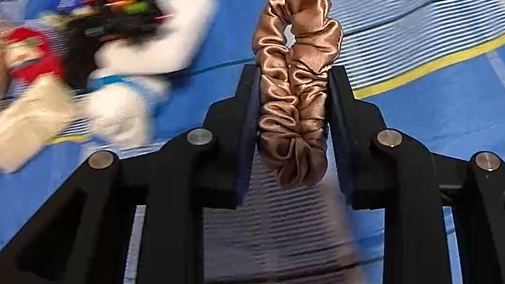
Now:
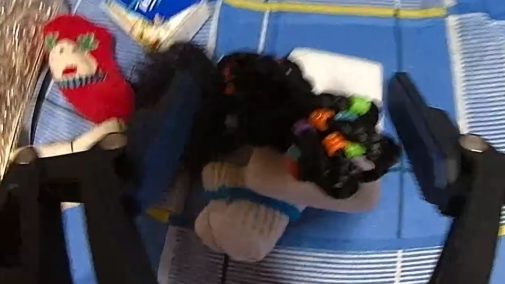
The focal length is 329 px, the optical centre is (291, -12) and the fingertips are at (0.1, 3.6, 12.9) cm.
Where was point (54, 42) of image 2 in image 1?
[9, 45]
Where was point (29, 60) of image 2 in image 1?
out of view
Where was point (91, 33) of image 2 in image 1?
[34, 35]
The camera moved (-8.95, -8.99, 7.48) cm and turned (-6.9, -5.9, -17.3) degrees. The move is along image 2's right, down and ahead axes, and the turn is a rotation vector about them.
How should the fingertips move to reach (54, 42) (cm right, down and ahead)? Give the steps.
Match in image 1: (9, 45)
Lens distortion: too large to triangulate
Depth by eye ≈ 17.8 cm
Right of the camera ≈ -16.1 cm
Down from the camera ≈ 3.7 cm
From the fingertips = (right, down, depth) − fingertips = (-16.1, 3.7, 17.8) − (0.1, 3.6, 12.9) = (-16.2, 0.1, 4.9) cm
If I closed now, would that point be between the fingertips? no
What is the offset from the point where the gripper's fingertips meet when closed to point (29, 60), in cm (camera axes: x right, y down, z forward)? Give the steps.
Match in image 1: out of view, so can't triangulate
Depth by eye ≈ 17.2 cm
Right of the camera ≈ -18.5 cm
Down from the camera ≈ 5.0 cm
From the fingertips = (right, down, depth) − fingertips = (-18.5, 5.0, 17.2) − (0.1, 3.6, 12.9) = (-18.6, 1.4, 4.3) cm
If I closed now, would that point be between the fingertips? no
